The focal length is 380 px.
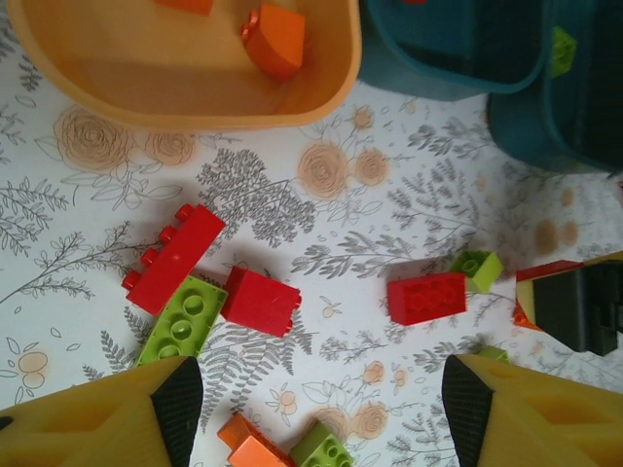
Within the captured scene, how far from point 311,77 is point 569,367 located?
15.93 inches

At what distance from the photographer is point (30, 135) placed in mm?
204

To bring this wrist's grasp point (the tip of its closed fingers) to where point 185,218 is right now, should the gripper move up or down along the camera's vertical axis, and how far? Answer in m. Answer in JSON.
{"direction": "up", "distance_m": 0.043}

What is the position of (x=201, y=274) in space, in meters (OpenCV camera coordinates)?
(-0.072, 0.026, 0.243)

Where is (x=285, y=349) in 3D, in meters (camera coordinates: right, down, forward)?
(-0.021, 0.082, 0.267)

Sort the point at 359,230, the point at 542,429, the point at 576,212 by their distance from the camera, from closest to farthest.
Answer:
the point at 542,429 < the point at 359,230 < the point at 576,212

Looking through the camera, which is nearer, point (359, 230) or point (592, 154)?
point (359, 230)

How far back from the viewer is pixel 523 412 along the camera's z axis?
0.206 ft

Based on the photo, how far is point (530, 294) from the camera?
287mm

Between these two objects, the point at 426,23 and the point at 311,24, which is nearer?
the point at 311,24

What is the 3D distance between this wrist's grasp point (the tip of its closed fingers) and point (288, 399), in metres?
0.194

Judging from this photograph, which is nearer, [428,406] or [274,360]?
[274,360]

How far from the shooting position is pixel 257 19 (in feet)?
0.740

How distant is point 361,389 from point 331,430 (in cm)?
3.7

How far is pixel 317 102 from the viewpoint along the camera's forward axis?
0.217 meters

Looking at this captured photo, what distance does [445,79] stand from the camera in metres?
0.242

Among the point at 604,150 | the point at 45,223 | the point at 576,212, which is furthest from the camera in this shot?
the point at 576,212

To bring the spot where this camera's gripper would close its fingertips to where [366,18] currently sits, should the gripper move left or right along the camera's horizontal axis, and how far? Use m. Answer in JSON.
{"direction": "right", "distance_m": 0.029}

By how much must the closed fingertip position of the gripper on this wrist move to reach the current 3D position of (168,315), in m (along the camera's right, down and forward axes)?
(-0.089, 0.015, 0.133)

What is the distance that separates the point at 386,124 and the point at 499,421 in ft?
0.874

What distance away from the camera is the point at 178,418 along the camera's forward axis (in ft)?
0.265

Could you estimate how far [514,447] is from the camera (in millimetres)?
62

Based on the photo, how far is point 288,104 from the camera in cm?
25.6

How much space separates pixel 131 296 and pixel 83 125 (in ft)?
0.337

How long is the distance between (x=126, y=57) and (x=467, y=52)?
276 mm

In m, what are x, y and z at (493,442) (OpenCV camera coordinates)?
(0.033, 0.038, 0.069)

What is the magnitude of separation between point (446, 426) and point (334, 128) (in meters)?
0.272
